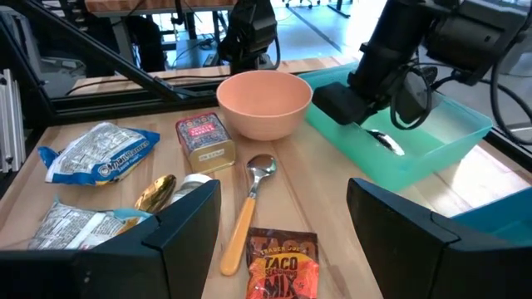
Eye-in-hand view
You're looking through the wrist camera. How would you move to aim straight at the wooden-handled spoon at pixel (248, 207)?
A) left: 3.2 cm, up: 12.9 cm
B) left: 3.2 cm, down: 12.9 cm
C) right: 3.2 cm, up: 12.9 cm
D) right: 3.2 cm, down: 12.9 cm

B) left: 3.2 cm, down: 12.9 cm

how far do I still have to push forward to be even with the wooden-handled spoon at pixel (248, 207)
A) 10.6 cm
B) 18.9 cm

B) 18.9 cm

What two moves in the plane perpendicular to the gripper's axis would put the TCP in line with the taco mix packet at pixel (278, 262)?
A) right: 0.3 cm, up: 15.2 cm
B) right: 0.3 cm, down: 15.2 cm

B) right: 0.3 cm, down: 15.2 cm

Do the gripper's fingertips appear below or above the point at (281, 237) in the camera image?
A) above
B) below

A) above

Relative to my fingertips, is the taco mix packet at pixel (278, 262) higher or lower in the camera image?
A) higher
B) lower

B) lower

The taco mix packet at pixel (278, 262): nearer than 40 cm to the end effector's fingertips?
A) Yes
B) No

A) Yes

